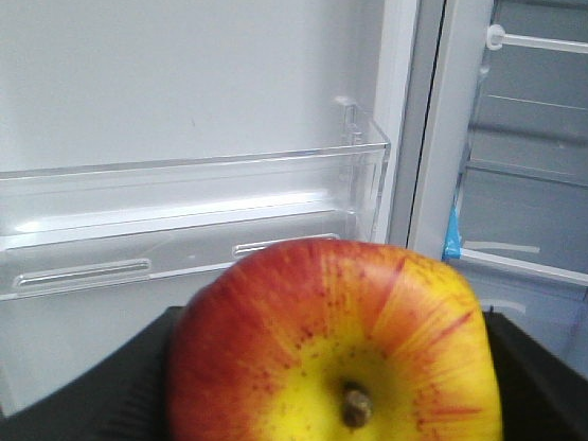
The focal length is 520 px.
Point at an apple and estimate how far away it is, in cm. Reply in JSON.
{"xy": [331, 365], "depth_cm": 8.7}
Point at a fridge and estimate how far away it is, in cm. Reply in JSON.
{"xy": [387, 138], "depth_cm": 39.8}
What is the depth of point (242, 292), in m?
0.09
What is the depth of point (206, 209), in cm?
41.3
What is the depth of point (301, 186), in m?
0.44
